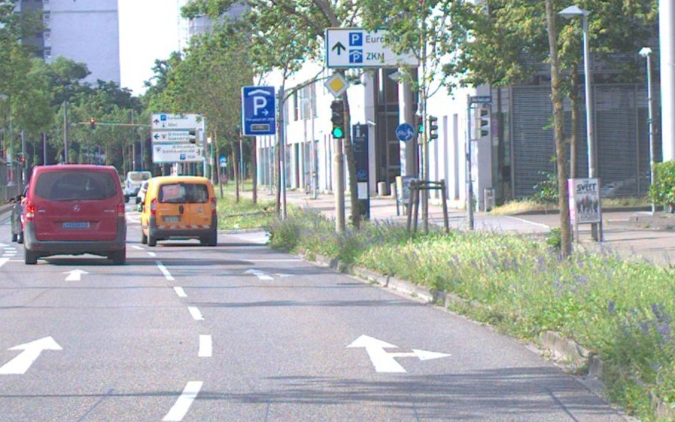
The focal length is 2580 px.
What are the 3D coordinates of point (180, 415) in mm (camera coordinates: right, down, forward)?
(-962, 1243, 15761)

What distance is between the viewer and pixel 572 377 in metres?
18.4

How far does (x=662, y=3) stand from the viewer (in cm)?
7574

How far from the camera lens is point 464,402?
16515mm

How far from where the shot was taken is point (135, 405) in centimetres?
1636

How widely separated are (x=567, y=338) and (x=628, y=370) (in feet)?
13.7

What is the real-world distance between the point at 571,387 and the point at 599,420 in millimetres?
2323

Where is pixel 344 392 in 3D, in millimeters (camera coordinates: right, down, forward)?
(47, 1206, 17271)

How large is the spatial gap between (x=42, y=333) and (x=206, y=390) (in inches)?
246

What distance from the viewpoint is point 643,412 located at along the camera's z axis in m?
15.8

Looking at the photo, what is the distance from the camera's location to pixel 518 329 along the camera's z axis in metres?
23.9

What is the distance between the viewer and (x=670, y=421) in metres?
15.3

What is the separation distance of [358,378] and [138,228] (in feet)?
95.3

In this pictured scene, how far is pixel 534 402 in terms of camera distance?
16.5 metres

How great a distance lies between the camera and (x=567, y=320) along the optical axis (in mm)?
23349

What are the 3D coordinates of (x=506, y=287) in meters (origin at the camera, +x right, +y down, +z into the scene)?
(1.85, 0.83, 28.23)
